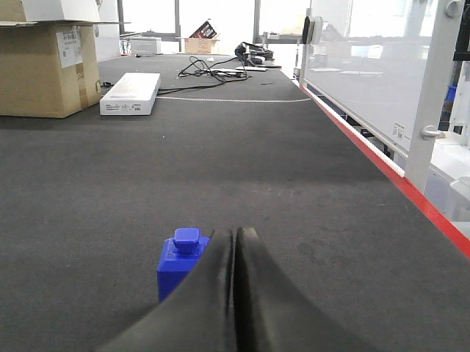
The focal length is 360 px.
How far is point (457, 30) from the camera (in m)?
0.565
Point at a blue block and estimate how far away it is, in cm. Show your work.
Pixel: (181, 252)
Edge pixels: (157, 279), (200, 230)
Size in pixels = √((200 - 157)² + (279 - 230)²) = 65 px
True size ≈ 5.2 cm
Distance from the camera = focal length × true size / size in pixels = 360 × 5.2 / 65 = 28.8 cm
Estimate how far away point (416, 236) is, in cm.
47.5
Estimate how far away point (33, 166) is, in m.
0.676
